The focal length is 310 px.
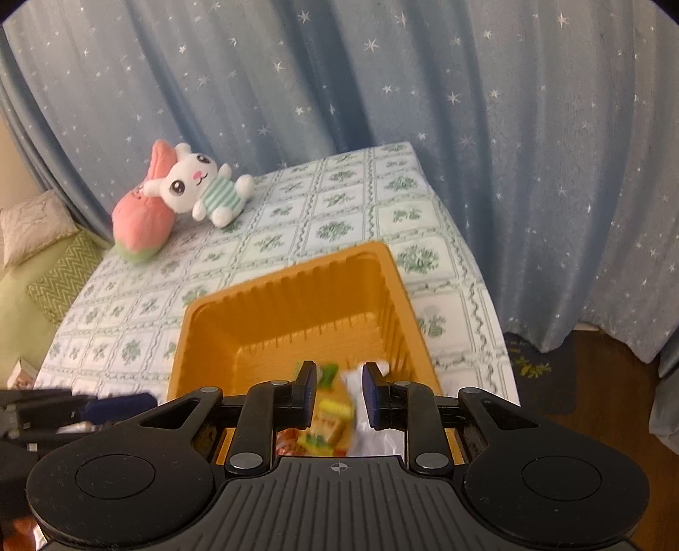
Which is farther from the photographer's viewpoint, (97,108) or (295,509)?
(97,108)

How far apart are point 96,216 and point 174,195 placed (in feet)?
3.75

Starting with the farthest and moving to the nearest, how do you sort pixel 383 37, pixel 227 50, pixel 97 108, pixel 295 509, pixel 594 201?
1. pixel 97 108
2. pixel 227 50
3. pixel 594 201
4. pixel 383 37
5. pixel 295 509

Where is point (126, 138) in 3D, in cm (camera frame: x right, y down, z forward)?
(-70.2, -51.5, 78.7)

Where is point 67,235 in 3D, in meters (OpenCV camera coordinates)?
(-1.272, -0.275, 1.072)

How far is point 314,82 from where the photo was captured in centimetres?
55.7

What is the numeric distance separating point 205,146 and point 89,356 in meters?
0.63

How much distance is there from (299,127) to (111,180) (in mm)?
955

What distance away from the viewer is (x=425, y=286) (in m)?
0.32

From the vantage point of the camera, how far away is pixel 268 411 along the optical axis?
7.7 cm

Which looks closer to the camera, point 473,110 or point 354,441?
point 354,441

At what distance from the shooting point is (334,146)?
0.64m

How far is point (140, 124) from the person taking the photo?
74.4cm

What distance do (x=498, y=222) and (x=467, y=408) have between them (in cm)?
76.3

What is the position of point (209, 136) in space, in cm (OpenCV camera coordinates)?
(-34.5, -42.3, 73.0)

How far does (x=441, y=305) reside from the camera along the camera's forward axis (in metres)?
0.30

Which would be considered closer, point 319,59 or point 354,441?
point 354,441

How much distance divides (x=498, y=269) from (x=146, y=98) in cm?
114.8

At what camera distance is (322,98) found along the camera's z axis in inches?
23.15

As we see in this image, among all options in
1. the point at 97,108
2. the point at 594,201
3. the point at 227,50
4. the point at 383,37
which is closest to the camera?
the point at 383,37

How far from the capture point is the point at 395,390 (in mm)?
97

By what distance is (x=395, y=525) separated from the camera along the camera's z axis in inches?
1.59

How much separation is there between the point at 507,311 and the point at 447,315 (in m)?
0.77
